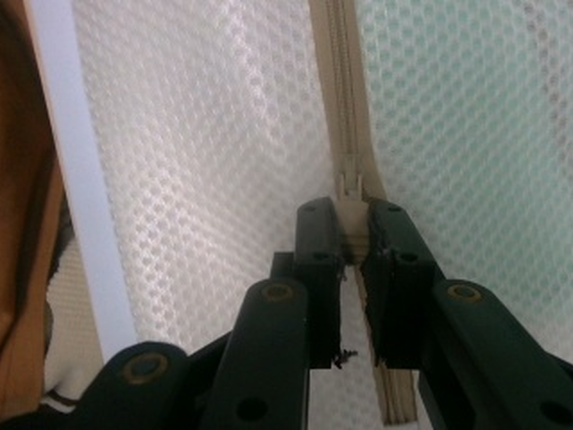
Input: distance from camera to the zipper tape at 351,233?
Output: I'd say 98 mm.
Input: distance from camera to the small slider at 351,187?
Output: I'd say 106 mm.
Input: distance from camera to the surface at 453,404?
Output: I'd say 62 mm.
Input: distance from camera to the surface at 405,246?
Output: I'd say 77 mm.
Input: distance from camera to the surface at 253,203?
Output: I'd say 130 mm.
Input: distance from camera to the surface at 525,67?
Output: I'd say 124 mm.
